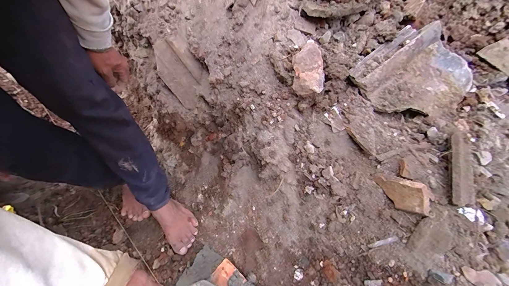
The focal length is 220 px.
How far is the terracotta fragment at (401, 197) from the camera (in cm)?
46.2
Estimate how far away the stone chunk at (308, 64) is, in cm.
45.4
